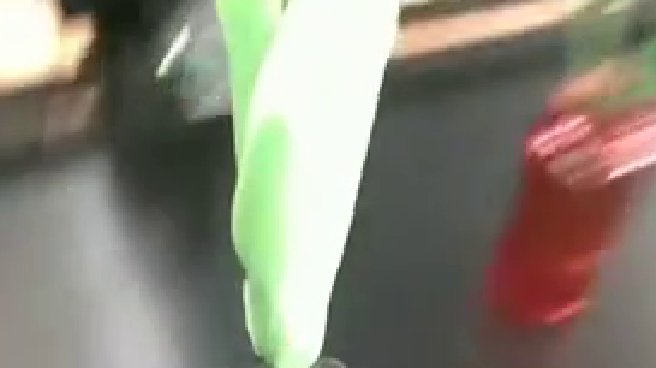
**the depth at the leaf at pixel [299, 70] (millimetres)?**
From the viewpoint of this photo, the leaf at pixel [299, 70] is 100mm away.

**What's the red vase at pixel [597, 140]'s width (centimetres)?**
The real width of the red vase at pixel [597, 140] is roughly 4.9cm.

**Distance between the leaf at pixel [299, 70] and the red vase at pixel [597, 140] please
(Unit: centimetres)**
The estimated distance from the red vase at pixel [597, 140] to the leaf at pixel [299, 70] is 25.9cm.

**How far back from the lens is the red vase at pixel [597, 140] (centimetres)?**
The depth of the red vase at pixel [597, 140] is 31.7cm.

